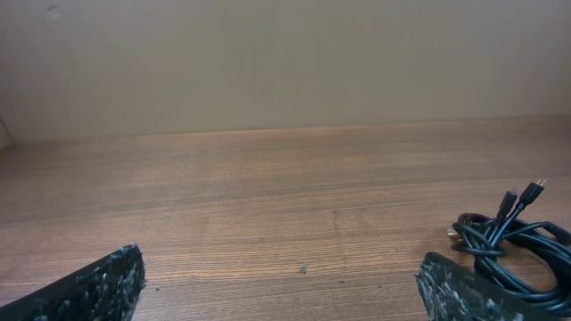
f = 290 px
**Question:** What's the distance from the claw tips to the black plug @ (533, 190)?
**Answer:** 30.2 centimetres

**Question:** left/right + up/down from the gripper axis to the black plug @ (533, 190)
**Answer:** right: 24.1 centimetres, down: 7.5 centimetres

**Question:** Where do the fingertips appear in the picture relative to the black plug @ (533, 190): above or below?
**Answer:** below

